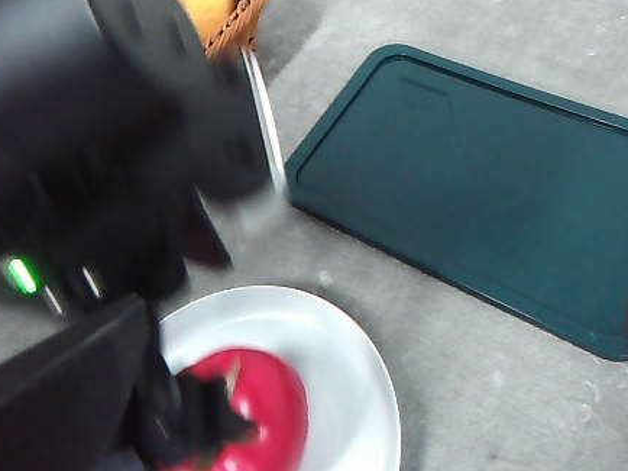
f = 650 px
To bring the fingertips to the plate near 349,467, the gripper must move 2.0 centimetres to the left, 21.3 centimetres down and 16.6 centimetres forward.
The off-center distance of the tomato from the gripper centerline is 6.4 centimetres to the left.
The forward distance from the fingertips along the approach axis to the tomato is 13.6 centimetres.
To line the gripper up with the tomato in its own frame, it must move 18.1 centimetres down.
